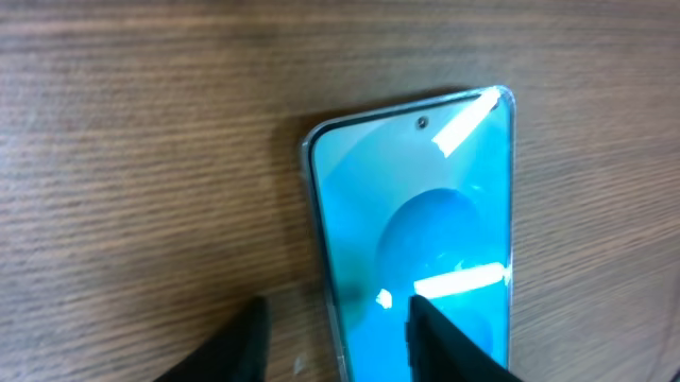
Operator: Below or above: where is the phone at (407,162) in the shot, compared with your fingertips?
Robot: The phone at (407,162) appears above the fingertips in the shot.
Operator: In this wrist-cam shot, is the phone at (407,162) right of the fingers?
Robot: Yes
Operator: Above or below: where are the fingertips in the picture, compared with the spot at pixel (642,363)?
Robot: In the picture, the fingertips are above the spot at pixel (642,363).
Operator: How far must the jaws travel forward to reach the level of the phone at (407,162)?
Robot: Moving straight along its axis, the tool tip reaches the level of the phone at (407,162) after 1.8 cm.
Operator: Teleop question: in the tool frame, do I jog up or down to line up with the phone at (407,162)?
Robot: In gripper coordinates, the vertical direction toward the phone at (407,162) is up.
